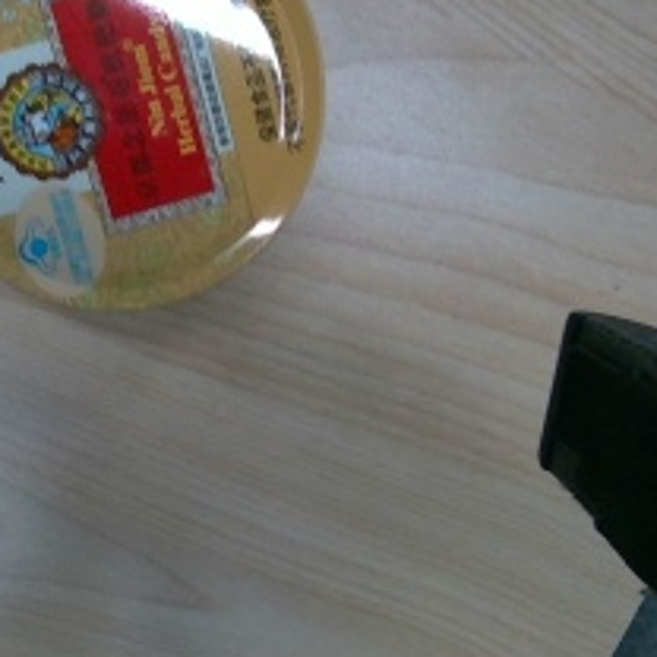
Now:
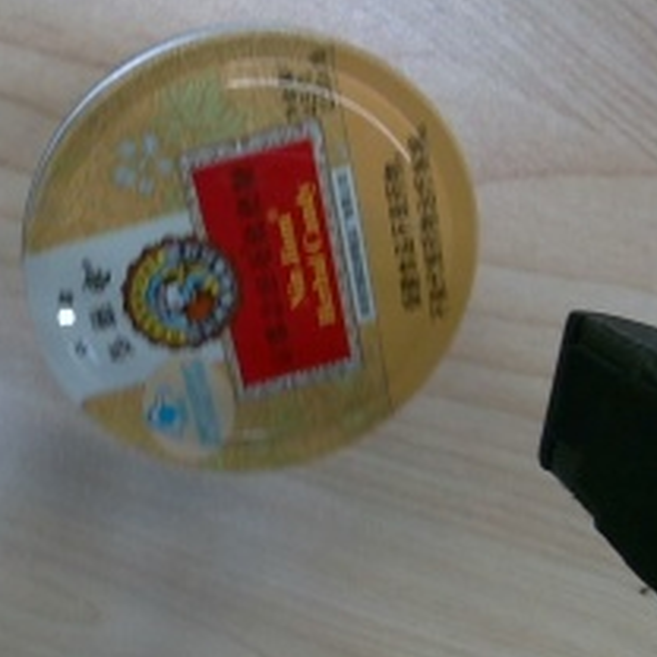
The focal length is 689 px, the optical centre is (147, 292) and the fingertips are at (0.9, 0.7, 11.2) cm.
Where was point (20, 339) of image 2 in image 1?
out of view
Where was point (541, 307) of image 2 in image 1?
[419, 190]
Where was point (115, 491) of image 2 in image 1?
[3, 380]
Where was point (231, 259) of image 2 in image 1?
[92, 88]
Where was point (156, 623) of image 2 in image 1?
[60, 537]
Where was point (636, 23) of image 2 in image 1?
out of view
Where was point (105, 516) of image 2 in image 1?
[3, 411]
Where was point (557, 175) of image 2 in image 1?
[418, 59]
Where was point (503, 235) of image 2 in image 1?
[372, 116]
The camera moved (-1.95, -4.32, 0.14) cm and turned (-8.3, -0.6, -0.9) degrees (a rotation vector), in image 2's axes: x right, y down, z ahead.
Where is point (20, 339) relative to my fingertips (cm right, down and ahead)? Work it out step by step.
In image 1: out of view, so can't triangulate
Depth by eye ≈ 12.9 cm
Right of the camera = (x - centre x) × depth / focal length = (20 - 147) × 12.9 / 689 = -2.4 cm
Down from the camera = (y - centre y) × depth / focal length = (339 - 292) × 12.9 / 689 = 0.9 cm
From the fingertips = (right, down, depth) - fingertips = (-2.4, 0.9, 12.9) - (0.9, 0.7, 11.2) = (-3.3, 0.2, 1.7) cm
Between the fingers? no
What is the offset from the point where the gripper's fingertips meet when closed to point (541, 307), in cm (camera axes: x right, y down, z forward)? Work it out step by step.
In image 1: (419, 190)
Lens distortion: small
Corrected for the turn = (419, 190) rotated by (8.3, 0.6, 0.9) degrees = (439, 89)
Disparity in y = 89 - 307 = -218 px
Pixels from centre = 89 - 292 = -203 px
Depth = (focal length × move down - pixels from centre × move ahead) / disparity = (689 × (-4.32) - (-203) × 0.14) / (-218) = (-2976.48 - (-28.42)) / (-218) = -2948.06 / (-218) = 13.5 cm
Right of the camera = (x - centre x) × depth / focal length = (541 - 147) × 13.5 / 689 = 7.7 cm
Down from the camera = (y - centre y) × depth / focal length = (307 - 292) × 13.5 / 689 = 0.3 cm
From the fingertips = (right, down, depth) - fingertips = (7.7, 0.3, 13.5) - (0.9, 0.7, 11.2) = (6.8, -0.4, 2.3) cm
Between the fingers? no
